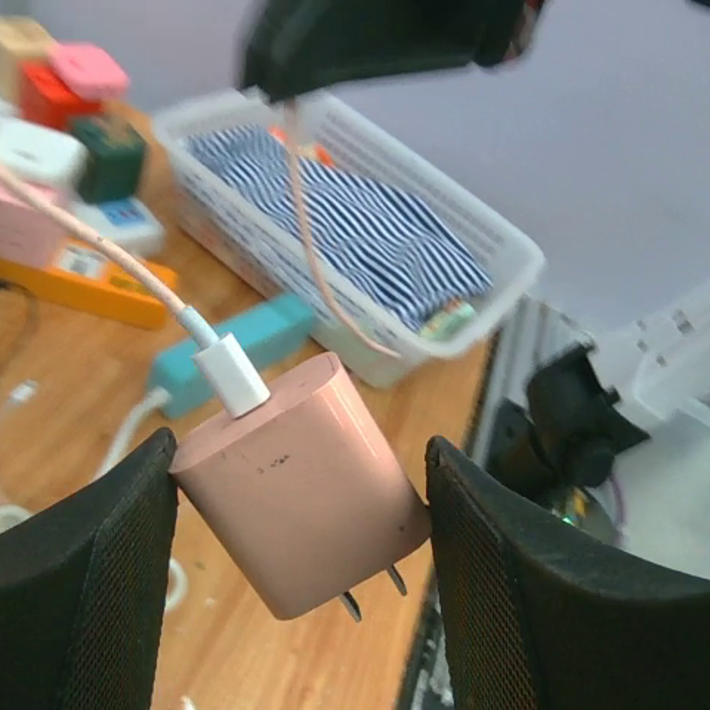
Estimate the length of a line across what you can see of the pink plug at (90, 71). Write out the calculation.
True size ≈ 6.1 cm
Endpoints: (55, 71), (123, 71)
Size in the image = 123 - 55 = 68 px
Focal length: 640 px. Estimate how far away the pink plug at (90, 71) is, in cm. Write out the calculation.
Distance from the camera = focal length * true size / size in the image = 640 * 6.1 / 68 = 57.4 cm
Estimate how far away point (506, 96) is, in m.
0.678
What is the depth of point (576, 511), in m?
0.581
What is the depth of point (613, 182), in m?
0.694
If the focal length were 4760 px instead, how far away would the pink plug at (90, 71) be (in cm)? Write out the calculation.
Distance from the camera = focal length * true size / size in the image = 4760 * 6.1 / 68 = 427.0 cm
